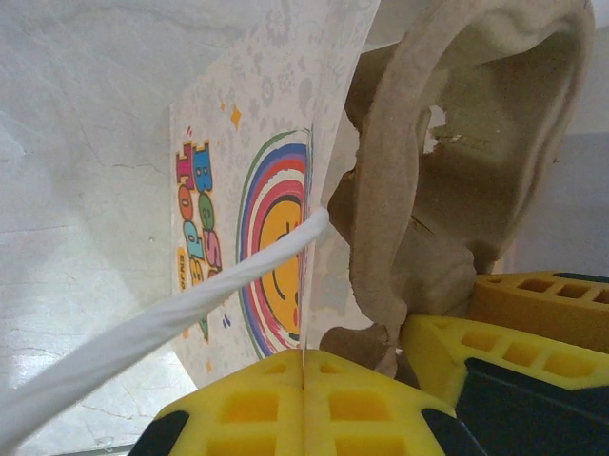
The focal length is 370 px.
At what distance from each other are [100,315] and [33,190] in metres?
0.105

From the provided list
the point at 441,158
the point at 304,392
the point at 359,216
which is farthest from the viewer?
the point at 441,158

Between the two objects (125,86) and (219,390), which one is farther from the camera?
(125,86)

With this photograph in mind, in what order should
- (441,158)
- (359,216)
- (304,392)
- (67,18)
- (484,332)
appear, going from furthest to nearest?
(67,18) > (441,158) > (484,332) > (359,216) > (304,392)

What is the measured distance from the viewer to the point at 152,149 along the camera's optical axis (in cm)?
30.0

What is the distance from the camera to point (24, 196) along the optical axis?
0.260m

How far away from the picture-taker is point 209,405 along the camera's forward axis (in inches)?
2.56

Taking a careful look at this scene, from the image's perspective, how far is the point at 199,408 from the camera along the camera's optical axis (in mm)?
64

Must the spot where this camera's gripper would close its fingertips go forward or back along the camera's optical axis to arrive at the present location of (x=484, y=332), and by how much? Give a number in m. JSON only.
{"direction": "forward", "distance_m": 0.027}

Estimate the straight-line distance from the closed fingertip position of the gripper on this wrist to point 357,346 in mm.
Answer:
47

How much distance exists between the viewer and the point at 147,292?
0.308m

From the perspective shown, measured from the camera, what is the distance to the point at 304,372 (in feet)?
0.252

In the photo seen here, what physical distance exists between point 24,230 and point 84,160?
0.064 metres

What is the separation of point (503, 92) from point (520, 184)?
0.121 ft

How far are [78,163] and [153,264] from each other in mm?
95

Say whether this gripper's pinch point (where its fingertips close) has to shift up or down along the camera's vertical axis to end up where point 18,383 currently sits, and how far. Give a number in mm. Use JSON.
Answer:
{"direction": "down", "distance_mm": 77}

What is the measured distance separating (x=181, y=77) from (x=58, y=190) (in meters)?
0.129

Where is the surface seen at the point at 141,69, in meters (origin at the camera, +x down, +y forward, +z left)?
(-0.125, 0.289, 0.123)

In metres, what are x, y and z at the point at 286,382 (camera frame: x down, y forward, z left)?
(0.030, 0.073, 0.002)

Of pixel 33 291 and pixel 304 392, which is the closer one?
pixel 304 392

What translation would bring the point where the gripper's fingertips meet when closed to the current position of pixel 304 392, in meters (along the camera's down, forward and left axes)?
(-0.005, -0.024, 0.000)

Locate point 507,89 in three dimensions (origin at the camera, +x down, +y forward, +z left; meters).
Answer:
(-0.052, 0.138, -0.078)

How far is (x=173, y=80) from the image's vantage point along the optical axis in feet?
0.993

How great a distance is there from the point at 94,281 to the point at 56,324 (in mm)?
40

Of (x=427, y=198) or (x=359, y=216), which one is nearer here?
(x=359, y=216)

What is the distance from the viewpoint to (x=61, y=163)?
0.883 feet

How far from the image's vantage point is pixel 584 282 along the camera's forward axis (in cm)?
13.3
